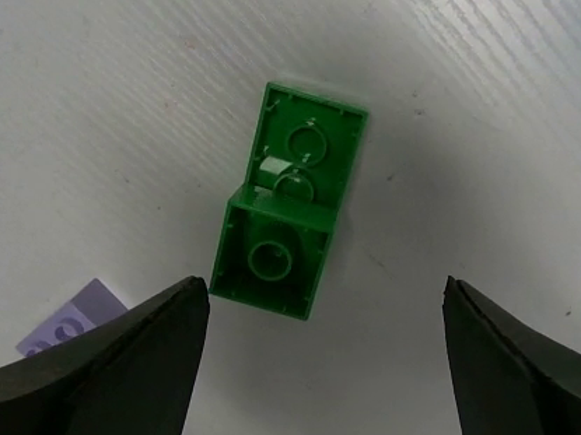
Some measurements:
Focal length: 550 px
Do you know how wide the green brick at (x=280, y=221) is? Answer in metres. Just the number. 0.031
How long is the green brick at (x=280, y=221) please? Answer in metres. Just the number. 0.067
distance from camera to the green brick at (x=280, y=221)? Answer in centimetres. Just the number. 16.4
